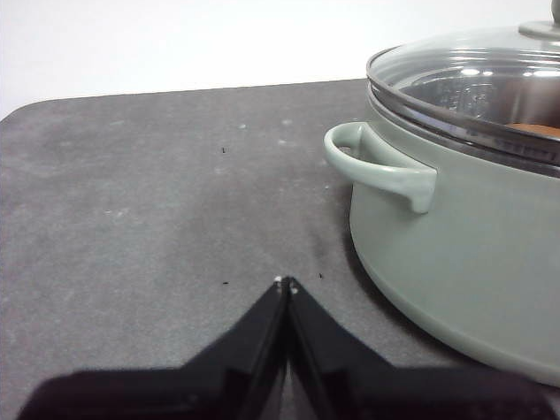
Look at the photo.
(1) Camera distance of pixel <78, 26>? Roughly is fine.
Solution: It's 66 cm away.
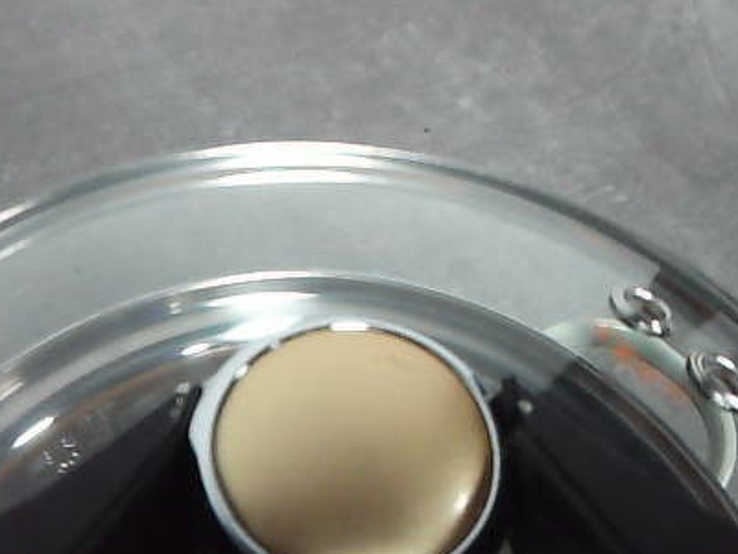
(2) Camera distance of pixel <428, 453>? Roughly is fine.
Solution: It's 10 cm away.
